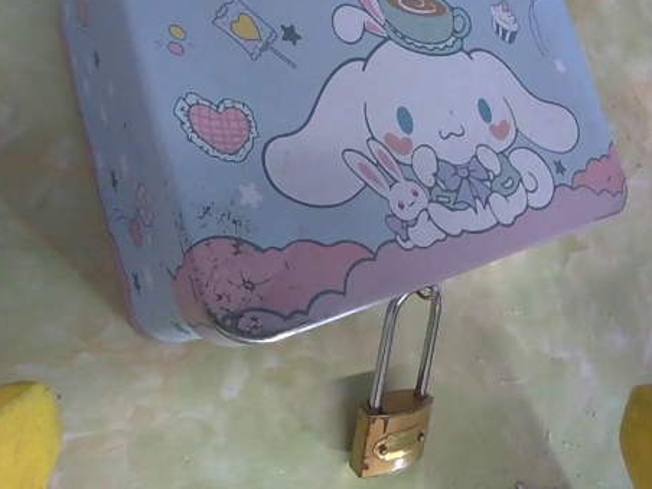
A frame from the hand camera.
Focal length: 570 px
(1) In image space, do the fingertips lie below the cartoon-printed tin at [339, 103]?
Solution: yes
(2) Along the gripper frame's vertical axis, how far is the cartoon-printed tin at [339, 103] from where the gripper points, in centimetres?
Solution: 2.1 up
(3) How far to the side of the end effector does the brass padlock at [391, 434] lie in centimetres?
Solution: 1.9 to the right
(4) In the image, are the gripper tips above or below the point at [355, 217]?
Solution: below
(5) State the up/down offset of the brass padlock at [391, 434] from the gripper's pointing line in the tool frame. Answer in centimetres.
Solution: 9.6 down
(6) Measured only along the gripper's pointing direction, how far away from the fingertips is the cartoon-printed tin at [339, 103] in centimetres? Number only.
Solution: 7.6
